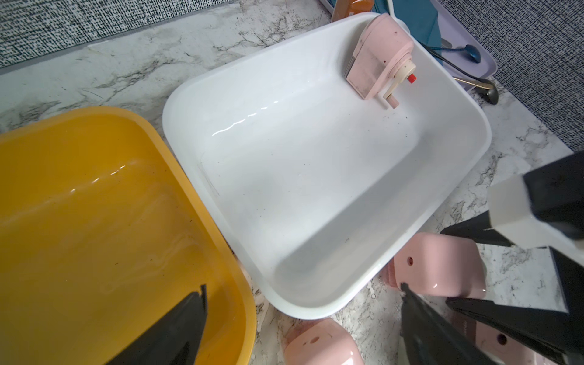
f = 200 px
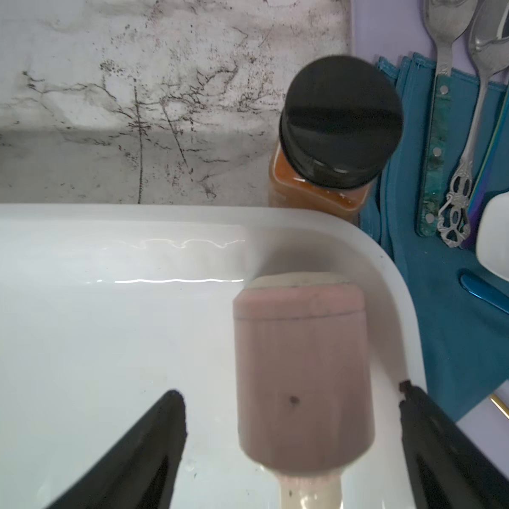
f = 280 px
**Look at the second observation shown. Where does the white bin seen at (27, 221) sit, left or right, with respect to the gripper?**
I'm going with left.

